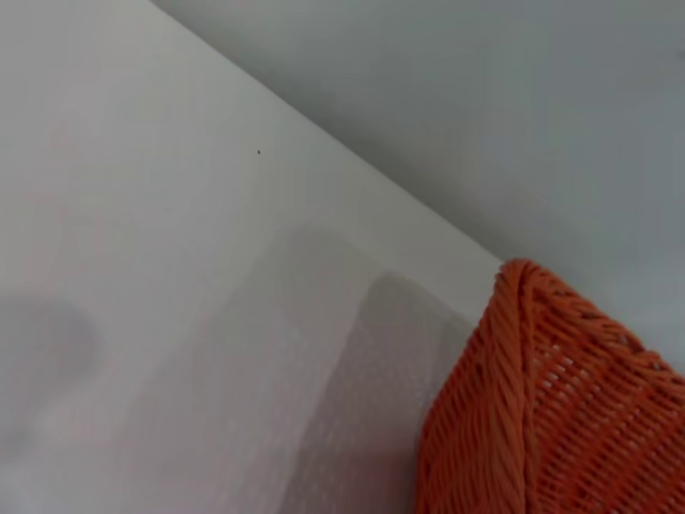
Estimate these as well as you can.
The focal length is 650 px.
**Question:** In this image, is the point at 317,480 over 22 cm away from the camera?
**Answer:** yep

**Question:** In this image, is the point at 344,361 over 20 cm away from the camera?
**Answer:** yep

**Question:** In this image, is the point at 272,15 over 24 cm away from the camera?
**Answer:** yep

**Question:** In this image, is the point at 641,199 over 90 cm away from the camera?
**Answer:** nope

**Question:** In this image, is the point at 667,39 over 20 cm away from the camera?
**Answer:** yep

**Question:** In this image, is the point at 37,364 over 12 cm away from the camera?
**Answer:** yep

